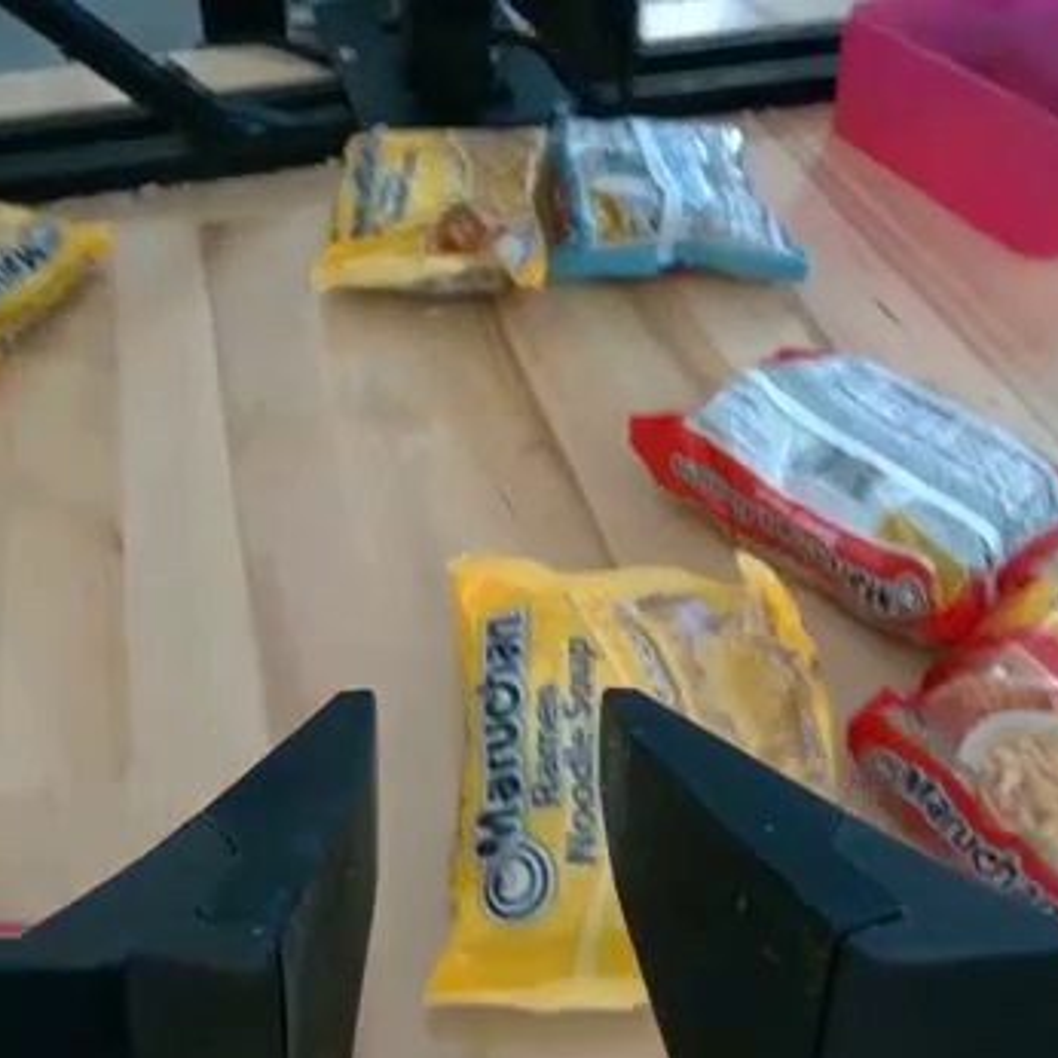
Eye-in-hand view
- If a detector's box for the yellow packet at (x=435, y=227) landed squarely on the pale blue packet at (x=652, y=200), is the box displaced to the right or left of where it belongs?
- right
- Sweeping the yellow packet at (x=435, y=227) away from the pale blue packet at (x=652, y=200) means moving it which way in the image, left or right?
- left
